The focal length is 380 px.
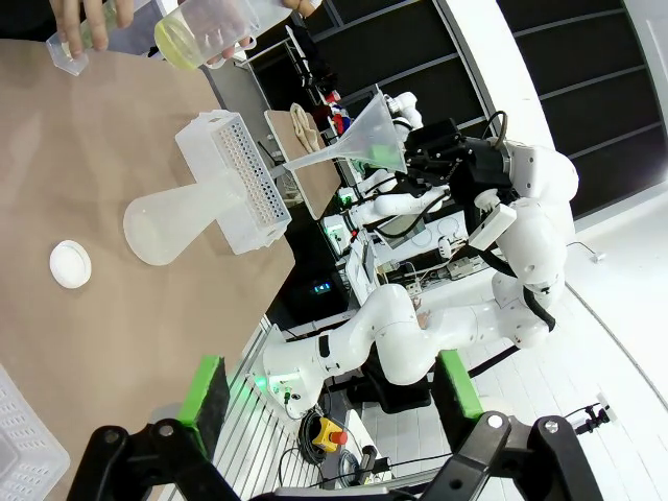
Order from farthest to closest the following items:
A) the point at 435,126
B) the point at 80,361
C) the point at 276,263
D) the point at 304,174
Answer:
the point at 304,174, the point at 276,263, the point at 435,126, the point at 80,361

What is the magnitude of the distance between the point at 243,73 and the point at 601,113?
4.891 m

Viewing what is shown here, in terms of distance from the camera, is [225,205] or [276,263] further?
[276,263]

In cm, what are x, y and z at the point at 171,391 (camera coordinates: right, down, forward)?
(-20.7, 17.4, 43.6)

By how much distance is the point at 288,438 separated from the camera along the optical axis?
2.927ft

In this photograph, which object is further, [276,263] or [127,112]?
[276,263]

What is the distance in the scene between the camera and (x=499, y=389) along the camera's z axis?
2.960 metres

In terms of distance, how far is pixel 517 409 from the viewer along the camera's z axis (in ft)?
8.726

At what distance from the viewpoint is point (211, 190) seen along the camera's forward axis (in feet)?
1.532

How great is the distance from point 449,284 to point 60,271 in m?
4.987

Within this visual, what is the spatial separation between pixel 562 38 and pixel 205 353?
5568 millimetres

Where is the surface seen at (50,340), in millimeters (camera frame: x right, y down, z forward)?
(-281, 83, 296)

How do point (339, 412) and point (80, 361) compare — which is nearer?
point (80, 361)

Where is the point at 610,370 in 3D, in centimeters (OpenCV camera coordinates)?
(231.4, 93.8, 243.3)

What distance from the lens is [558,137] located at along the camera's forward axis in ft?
14.081

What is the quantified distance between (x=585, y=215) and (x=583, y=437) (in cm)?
370.7

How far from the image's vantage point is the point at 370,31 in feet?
14.484

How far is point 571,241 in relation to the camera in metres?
4.512

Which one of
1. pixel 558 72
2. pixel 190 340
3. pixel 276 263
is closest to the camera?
pixel 190 340

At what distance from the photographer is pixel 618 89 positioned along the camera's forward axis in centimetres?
384.9

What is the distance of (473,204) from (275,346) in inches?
26.25

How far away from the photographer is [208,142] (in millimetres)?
652

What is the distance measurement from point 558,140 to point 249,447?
5.235 metres
